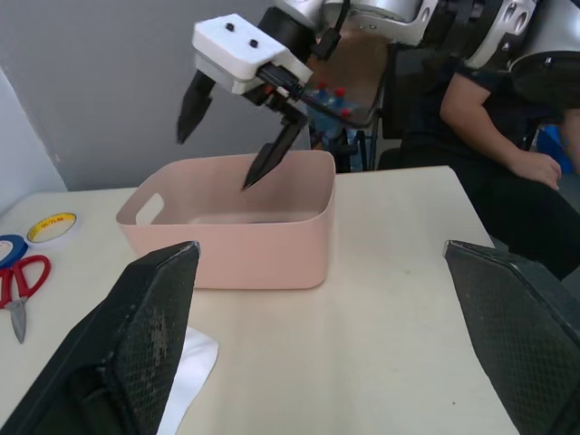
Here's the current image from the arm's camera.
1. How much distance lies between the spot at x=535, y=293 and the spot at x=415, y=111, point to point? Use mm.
1017mm.
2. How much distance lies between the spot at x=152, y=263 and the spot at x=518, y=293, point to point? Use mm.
75mm.
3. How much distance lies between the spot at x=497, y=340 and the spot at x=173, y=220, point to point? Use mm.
471mm.
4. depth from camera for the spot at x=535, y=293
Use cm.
6.6cm.
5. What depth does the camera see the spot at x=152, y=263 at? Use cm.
7.8cm.
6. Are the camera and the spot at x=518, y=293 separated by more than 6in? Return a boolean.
False
